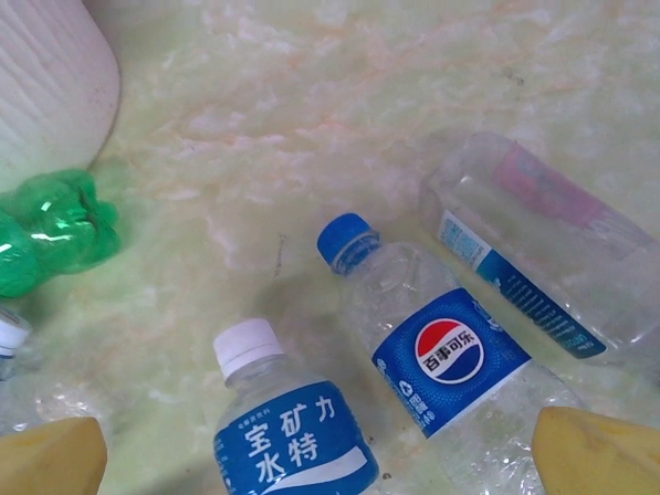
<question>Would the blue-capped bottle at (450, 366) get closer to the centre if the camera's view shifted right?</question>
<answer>yes</answer>
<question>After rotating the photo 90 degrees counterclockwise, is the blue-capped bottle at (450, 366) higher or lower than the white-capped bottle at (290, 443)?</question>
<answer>higher</answer>
